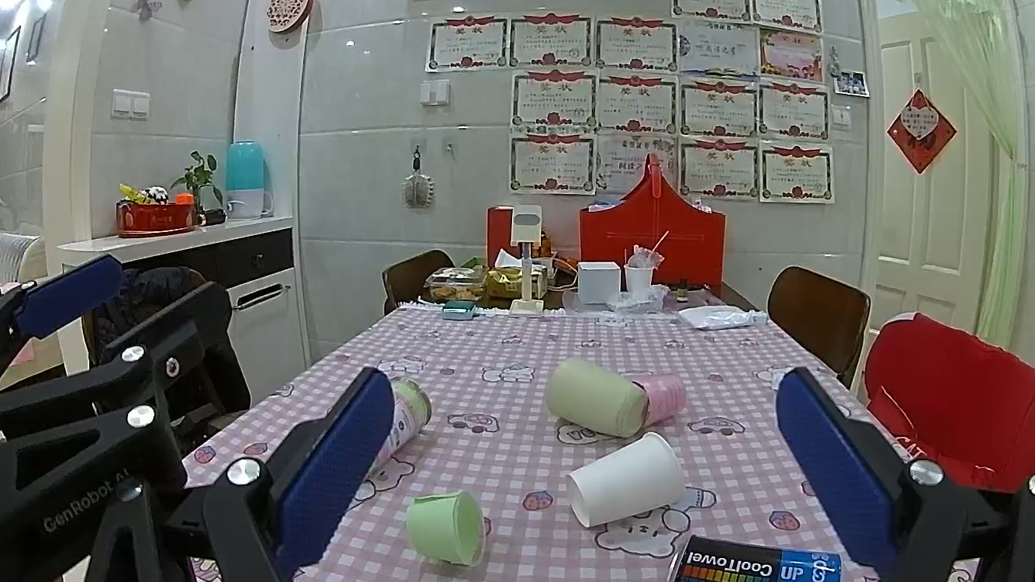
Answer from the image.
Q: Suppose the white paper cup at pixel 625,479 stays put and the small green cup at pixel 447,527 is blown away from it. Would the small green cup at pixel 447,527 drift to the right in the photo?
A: No.
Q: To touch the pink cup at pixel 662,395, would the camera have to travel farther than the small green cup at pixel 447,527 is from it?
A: Yes.
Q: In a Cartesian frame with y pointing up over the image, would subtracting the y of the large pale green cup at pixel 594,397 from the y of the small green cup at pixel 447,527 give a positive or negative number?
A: Negative.
